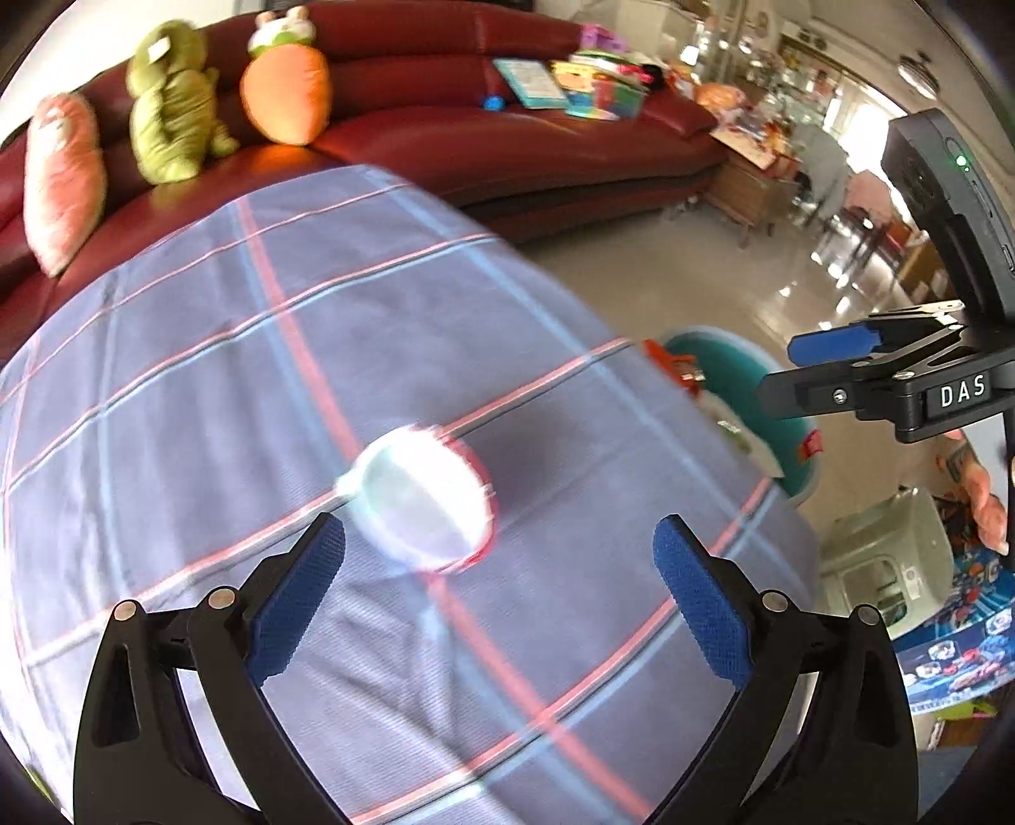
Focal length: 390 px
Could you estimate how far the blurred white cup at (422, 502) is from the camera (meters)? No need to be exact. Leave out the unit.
0.18

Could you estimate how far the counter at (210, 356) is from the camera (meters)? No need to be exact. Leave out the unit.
0.22

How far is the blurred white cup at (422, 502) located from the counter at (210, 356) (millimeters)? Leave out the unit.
193

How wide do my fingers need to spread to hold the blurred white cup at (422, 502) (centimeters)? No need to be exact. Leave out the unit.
7

